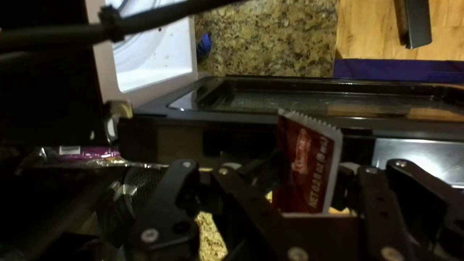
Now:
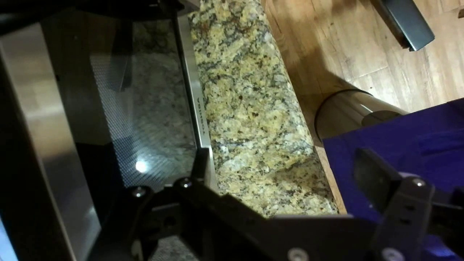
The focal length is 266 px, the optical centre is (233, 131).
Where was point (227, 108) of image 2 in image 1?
out of view
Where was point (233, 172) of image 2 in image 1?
[252, 15]
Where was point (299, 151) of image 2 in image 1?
[323, 14]
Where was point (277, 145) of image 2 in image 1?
[305, 0]
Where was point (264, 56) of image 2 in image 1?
out of view
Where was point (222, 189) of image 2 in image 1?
[234, 30]
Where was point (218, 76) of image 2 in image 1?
out of view
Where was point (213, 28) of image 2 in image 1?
out of view
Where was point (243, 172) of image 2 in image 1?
[262, 18]
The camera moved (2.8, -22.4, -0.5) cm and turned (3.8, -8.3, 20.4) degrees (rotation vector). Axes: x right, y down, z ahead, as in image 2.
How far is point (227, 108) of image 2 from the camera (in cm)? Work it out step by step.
Same point in image 1: out of view, so can't triangulate
Depth by eye ~ 39.3 cm
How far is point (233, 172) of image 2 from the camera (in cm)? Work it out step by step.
Same point in image 1: (252, 15)
Lens distortion: small
With the camera's turn undone = (252, 15) rotated by (-3.8, 8.3, -20.4) degrees = (251, 28)
Shift in y = 28 - 172 = -144 px
Pixels from centre = 28 - 131 = -103 px
Depth = (focal length * move down - pixels from centre * move ahead) / shift = (266 * (-22.4) - (-103) * (-0.5)) / (-144) = (-5958.4 - 51.5) / (-144) = -6009.9 / (-144) = 41.7 cm
